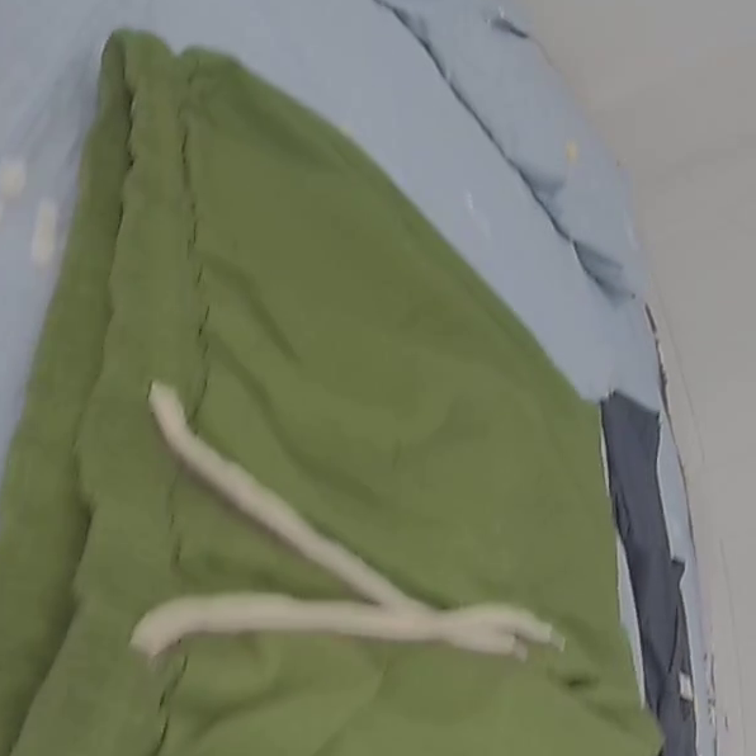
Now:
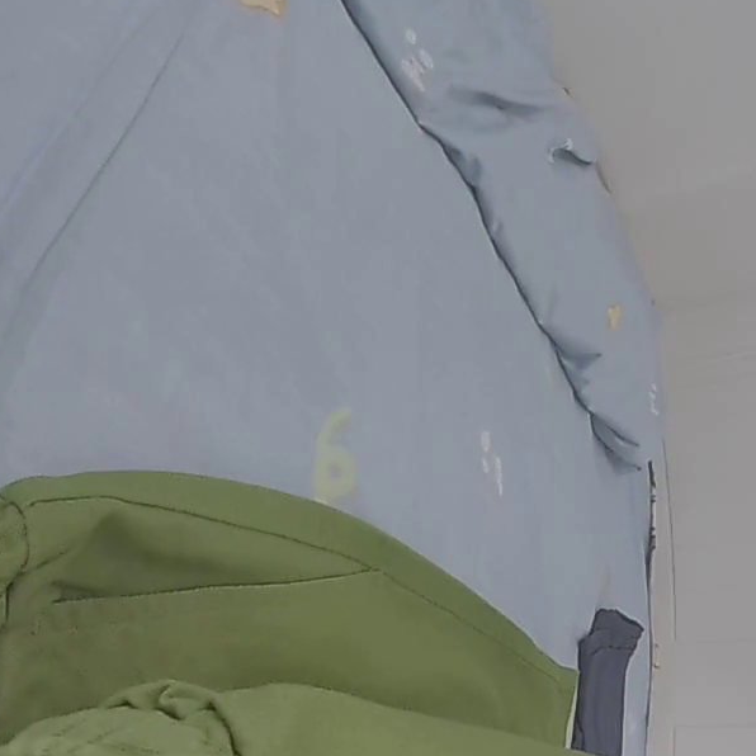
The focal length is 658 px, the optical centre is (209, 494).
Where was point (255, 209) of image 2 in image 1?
[262, 10]
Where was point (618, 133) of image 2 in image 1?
[569, 40]
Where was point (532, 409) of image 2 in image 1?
[510, 209]
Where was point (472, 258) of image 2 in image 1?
[432, 89]
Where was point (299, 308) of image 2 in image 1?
[303, 67]
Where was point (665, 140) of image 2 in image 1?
[613, 38]
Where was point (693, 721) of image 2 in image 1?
[736, 530]
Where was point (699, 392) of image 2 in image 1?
[684, 247]
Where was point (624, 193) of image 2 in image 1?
[587, 95]
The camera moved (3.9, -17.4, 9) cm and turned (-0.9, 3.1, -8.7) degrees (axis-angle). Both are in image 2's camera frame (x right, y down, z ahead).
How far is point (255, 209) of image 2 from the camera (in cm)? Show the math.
Match in image 1: (262, 10)
Lens distortion: too large to triangulate
Estimated depth ≈ 24.3 cm
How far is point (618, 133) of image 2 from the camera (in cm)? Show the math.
Match in image 1: (569, 40)
Lens distortion: too large to triangulate
Estimated depth ≈ 127.5 cm
